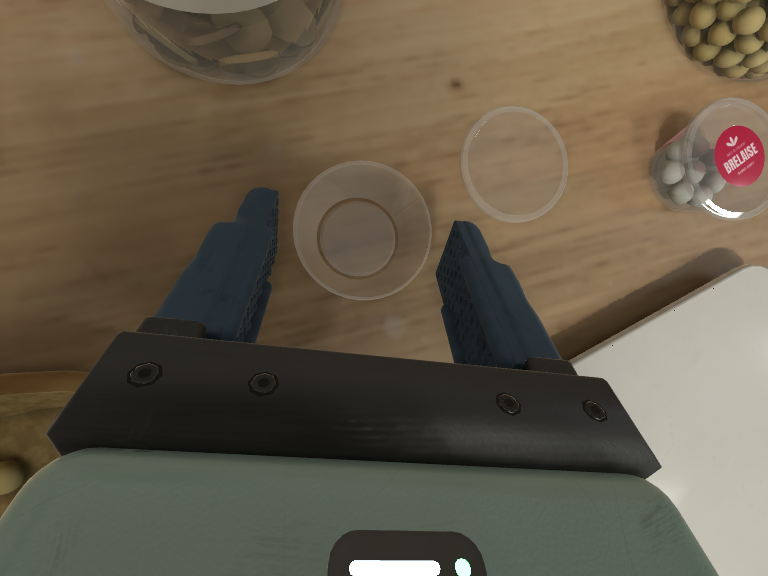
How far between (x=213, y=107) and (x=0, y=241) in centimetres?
10.6

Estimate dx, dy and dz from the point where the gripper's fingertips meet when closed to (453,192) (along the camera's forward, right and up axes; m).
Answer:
(0.038, 0.044, 0.028)

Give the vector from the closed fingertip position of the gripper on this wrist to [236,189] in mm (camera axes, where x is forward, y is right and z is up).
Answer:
(20, -61, 24)

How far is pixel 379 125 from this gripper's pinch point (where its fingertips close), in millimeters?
67

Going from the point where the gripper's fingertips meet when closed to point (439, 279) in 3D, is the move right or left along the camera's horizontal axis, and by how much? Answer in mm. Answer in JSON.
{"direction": "right", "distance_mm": 32}

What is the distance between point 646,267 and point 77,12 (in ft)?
1.007

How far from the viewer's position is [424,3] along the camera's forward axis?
0.186 m

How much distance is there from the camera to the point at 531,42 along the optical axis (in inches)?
7.74

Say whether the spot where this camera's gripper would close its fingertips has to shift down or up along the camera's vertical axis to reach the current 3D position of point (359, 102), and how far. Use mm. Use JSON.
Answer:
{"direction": "up", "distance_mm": 70}

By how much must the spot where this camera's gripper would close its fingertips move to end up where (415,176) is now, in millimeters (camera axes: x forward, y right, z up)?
(34, 24, 35)

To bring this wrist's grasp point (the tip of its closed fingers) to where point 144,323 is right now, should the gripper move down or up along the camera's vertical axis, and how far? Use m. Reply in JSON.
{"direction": "down", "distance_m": 0.029}

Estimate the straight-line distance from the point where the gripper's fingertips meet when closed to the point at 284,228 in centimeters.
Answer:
4.6

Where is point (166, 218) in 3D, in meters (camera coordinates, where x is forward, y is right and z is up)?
(0.166, -0.099, 0.031)

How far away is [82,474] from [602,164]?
0.242 metres

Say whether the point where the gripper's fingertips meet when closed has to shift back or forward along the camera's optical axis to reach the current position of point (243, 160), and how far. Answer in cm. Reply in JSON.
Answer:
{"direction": "forward", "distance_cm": 2.0}

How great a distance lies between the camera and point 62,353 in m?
0.159

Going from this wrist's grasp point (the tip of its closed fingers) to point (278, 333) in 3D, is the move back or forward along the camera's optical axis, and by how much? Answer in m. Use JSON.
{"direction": "forward", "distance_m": 0.023}

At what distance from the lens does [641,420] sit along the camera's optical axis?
0.616 feet

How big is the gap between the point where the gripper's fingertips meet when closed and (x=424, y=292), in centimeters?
5.1

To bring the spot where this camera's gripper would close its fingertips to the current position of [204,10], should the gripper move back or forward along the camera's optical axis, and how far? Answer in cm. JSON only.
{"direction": "back", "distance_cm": 3.1}
